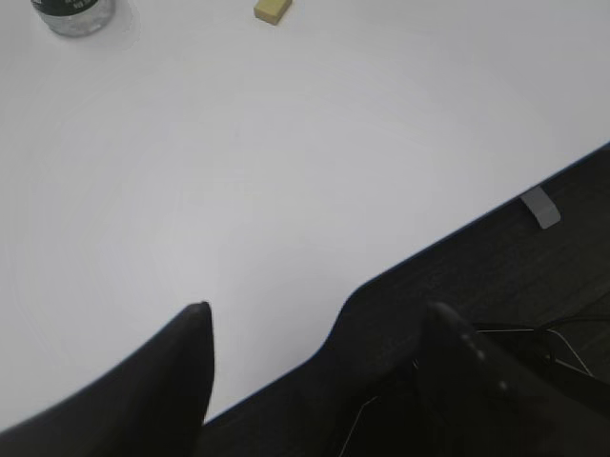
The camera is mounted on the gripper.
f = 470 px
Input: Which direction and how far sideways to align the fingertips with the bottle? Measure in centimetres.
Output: left 19.1 cm
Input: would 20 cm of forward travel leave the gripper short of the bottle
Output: yes
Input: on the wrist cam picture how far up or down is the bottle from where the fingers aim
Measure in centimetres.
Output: up 8.1 cm
